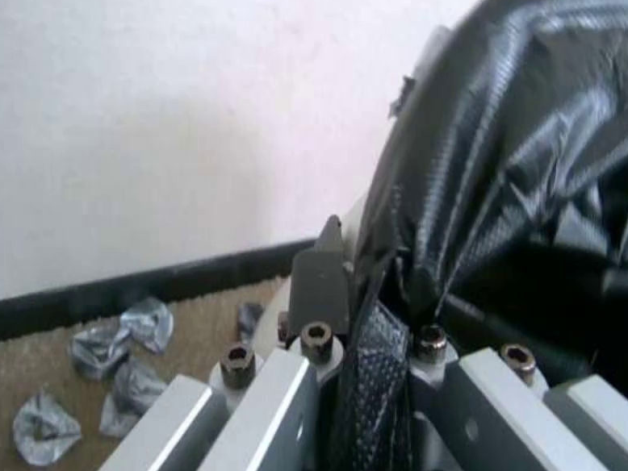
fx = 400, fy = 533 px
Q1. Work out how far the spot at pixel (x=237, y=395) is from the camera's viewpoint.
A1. 9.4 cm

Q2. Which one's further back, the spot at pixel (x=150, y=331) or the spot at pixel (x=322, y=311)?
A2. the spot at pixel (x=150, y=331)

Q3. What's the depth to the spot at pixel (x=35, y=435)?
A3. 39.6 cm

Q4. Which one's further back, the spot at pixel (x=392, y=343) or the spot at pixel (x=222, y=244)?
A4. the spot at pixel (x=222, y=244)

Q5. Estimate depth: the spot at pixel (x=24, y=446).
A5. 38.9 cm

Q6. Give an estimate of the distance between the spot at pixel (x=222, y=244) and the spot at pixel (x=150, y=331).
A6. 11.8 cm

